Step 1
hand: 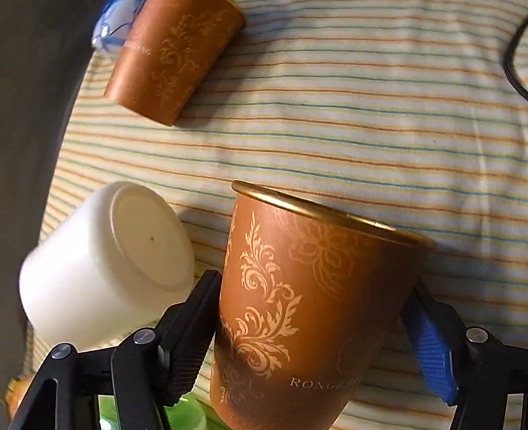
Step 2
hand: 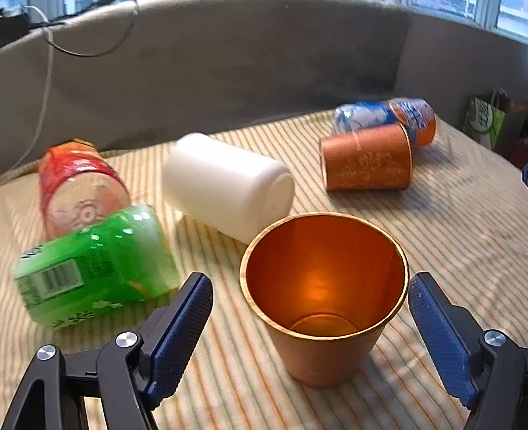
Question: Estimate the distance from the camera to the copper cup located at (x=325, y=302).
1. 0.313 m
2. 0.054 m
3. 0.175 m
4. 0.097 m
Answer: 3.

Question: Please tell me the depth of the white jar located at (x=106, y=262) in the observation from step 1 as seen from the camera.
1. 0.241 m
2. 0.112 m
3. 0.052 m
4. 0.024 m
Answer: 2.

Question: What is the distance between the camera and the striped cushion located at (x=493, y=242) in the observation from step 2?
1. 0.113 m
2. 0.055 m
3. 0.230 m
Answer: 3.

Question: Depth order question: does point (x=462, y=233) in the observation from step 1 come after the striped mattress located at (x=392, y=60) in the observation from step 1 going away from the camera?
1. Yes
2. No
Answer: 2.

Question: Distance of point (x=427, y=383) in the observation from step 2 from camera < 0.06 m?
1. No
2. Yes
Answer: 1.

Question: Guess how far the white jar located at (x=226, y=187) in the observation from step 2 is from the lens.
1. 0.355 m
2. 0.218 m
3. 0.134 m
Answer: 2.

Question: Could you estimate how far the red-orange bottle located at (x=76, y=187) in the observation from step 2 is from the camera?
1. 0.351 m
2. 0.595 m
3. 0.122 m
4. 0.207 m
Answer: 4.

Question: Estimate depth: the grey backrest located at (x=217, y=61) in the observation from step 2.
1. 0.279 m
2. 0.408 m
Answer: 2.

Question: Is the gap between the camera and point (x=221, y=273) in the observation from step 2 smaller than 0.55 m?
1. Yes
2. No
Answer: 1.

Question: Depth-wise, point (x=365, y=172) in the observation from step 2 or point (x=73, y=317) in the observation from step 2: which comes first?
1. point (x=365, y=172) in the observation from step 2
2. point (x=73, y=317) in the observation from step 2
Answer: 2.

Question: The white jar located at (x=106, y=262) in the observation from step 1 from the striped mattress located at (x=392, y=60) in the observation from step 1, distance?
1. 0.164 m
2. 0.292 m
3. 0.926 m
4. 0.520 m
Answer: 1.

